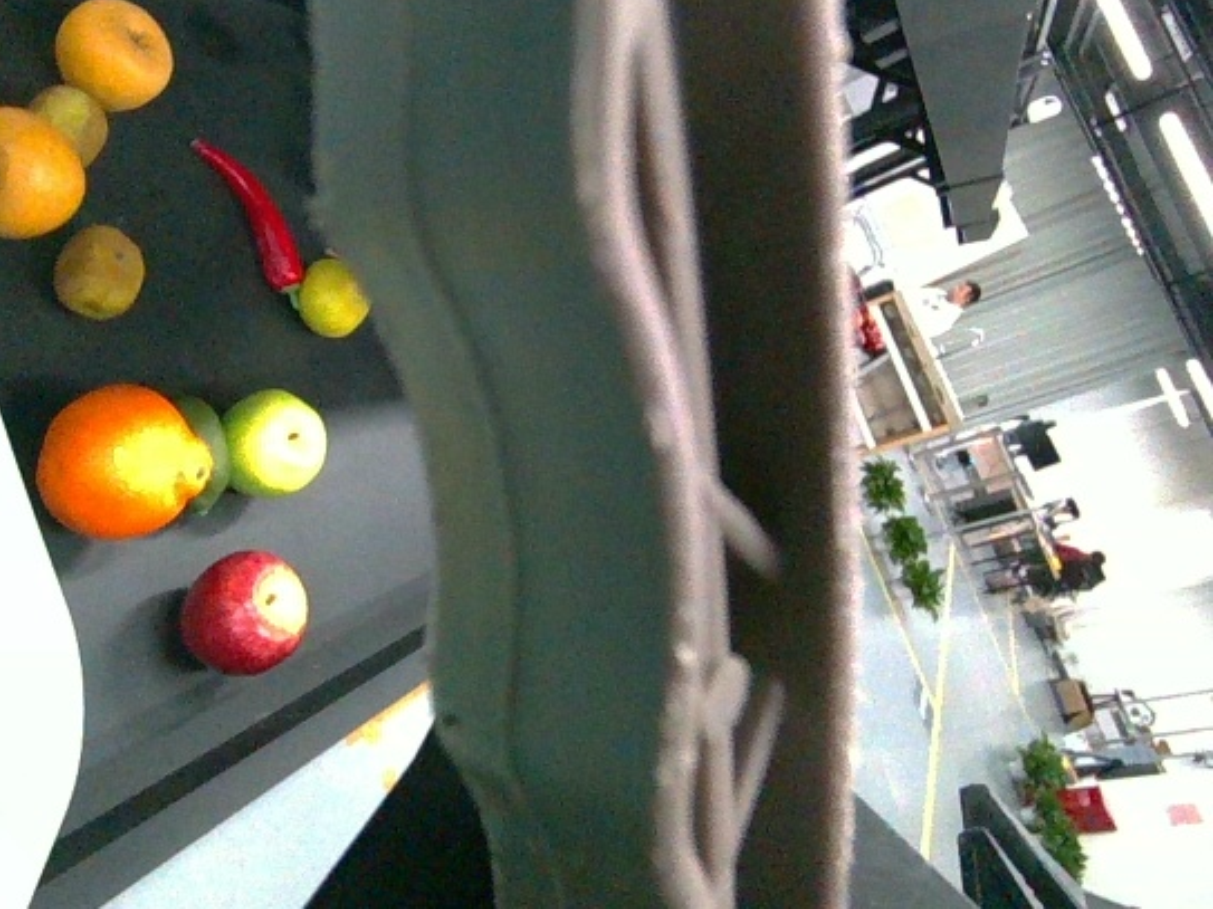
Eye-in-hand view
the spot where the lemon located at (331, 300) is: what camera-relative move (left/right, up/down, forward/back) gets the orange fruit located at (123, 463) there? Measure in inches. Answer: Right by 2.8 inches; up by 4.7 inches; forward by 10.4 inches.
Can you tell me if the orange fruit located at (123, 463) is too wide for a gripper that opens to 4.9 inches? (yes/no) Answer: No.
